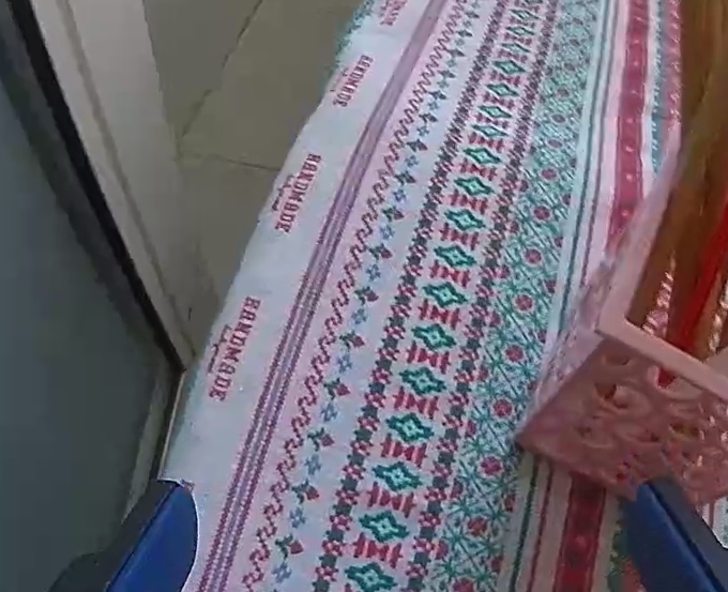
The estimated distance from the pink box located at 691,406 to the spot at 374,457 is 11cm.
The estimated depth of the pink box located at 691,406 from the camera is 15cm.
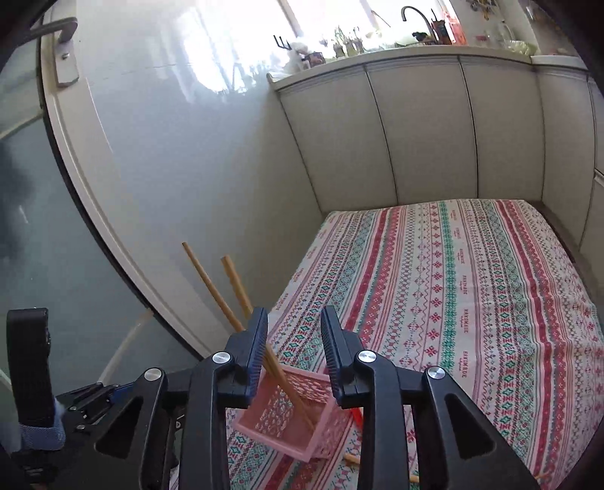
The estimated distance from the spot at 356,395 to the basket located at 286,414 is 22cm.
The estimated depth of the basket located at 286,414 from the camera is 23cm.
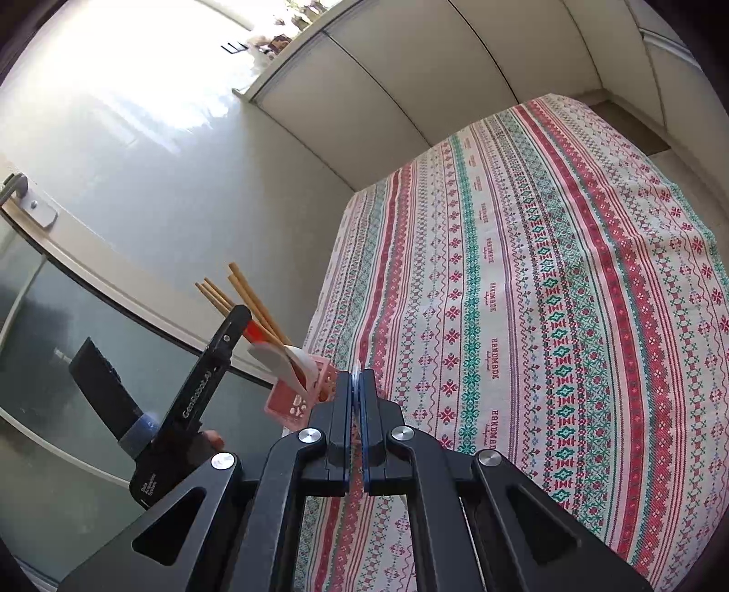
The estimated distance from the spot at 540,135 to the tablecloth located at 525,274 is 28cm.
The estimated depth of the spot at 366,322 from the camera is 40cm.
